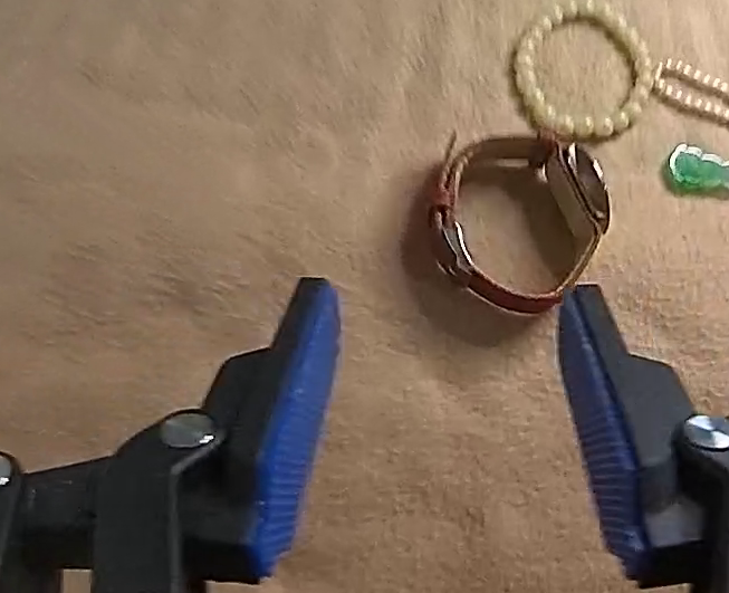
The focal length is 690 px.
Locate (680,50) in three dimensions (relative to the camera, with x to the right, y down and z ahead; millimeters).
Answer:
(130, -97, 249)

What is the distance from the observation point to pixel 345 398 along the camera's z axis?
0.215 m

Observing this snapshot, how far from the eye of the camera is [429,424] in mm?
213

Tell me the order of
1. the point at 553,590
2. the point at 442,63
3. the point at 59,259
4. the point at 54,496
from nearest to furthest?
the point at 54,496 < the point at 553,590 < the point at 59,259 < the point at 442,63

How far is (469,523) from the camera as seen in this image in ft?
0.675

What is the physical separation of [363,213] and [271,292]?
0.040 meters

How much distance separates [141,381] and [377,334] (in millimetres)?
78

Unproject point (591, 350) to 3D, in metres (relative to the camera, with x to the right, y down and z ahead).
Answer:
(0.033, 0.009, 0.097)

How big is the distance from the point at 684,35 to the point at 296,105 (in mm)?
165

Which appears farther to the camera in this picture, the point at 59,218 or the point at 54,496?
the point at 59,218

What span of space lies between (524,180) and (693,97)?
0.084 metres

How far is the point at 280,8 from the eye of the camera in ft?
0.825

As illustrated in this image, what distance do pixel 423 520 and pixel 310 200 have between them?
111mm

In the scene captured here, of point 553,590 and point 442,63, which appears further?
point 442,63

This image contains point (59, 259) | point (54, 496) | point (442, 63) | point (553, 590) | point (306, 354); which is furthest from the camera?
point (442, 63)

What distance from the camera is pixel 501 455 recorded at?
210 mm

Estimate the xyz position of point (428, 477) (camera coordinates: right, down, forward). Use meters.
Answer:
(0.018, 0.057, 0.209)

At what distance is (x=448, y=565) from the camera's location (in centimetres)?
20.3

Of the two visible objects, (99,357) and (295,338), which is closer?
(295,338)

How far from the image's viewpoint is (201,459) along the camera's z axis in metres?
0.081

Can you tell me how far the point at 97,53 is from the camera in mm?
245

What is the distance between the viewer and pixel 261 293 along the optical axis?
0.732ft

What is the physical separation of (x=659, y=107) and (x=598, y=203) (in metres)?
0.065
